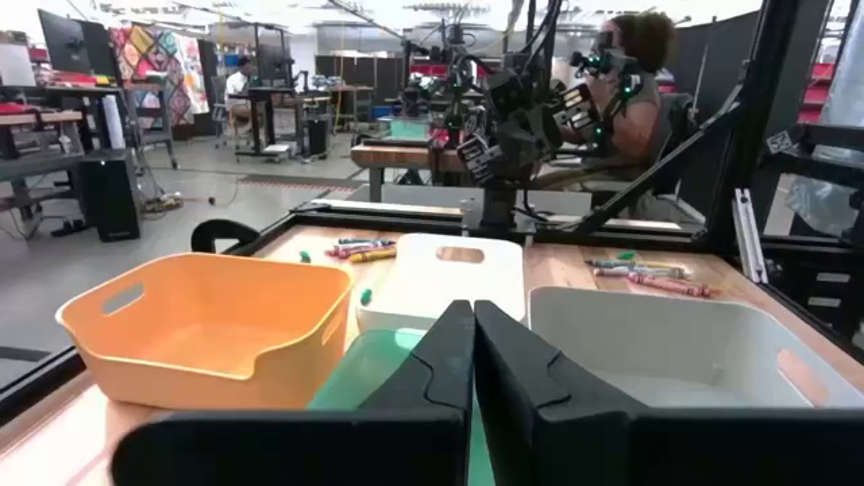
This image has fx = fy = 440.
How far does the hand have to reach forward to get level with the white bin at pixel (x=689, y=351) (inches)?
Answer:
9.5 in
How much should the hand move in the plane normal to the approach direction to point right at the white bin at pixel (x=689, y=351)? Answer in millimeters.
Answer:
219 mm to the right, 168 mm down
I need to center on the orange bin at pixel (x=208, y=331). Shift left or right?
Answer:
left
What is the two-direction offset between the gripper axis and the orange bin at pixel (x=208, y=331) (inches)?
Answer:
9.6 in to the left, 7.0 in down
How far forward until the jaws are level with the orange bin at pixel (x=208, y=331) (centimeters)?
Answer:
29.2 cm
